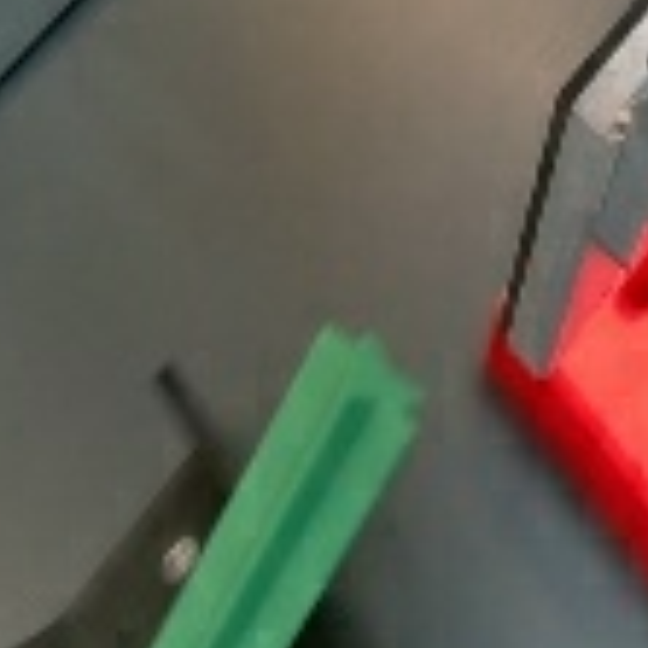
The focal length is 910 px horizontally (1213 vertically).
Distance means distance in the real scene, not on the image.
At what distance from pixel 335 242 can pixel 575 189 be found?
0.915ft

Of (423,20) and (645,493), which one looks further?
(423,20)

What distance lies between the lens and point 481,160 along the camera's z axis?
0.393 meters

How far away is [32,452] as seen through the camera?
371 millimetres

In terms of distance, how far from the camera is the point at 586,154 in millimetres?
106

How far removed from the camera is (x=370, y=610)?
13.66 inches

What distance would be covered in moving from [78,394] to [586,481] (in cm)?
20.3

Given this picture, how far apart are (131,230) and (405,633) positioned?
171mm

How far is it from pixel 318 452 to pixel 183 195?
168mm

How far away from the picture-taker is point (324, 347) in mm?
260

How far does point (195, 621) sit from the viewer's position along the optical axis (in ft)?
0.944

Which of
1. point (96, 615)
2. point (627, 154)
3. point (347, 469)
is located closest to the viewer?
point (627, 154)

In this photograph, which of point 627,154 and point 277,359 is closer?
point 627,154

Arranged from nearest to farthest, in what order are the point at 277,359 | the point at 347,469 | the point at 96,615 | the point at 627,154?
the point at 627,154
the point at 347,469
the point at 96,615
the point at 277,359

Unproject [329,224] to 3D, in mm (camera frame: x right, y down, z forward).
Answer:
(2, -32, 389)

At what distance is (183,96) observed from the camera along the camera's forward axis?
41.1 cm

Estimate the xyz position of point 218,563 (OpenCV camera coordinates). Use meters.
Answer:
(-0.032, 0.055, 0.282)

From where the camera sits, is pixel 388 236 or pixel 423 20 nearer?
pixel 388 236

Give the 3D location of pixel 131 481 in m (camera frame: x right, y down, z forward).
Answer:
(-0.077, 0.047, 0.365)

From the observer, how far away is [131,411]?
1.223ft

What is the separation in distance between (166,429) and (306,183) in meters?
0.099

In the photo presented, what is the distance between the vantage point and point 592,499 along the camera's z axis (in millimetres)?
350

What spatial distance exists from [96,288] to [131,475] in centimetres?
6.5
